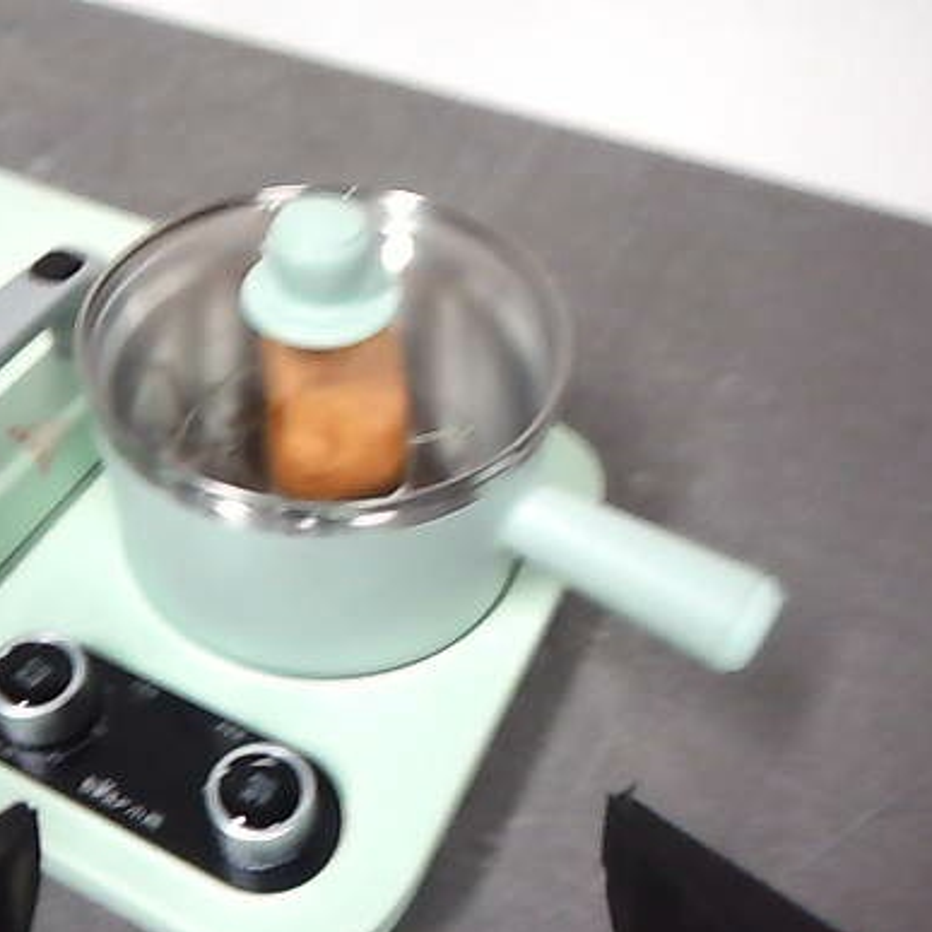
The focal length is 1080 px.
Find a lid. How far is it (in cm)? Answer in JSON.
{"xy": [297, 263], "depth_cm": 31.8}
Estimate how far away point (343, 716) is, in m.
0.369
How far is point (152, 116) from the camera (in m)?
0.713
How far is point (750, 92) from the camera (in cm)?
64.8
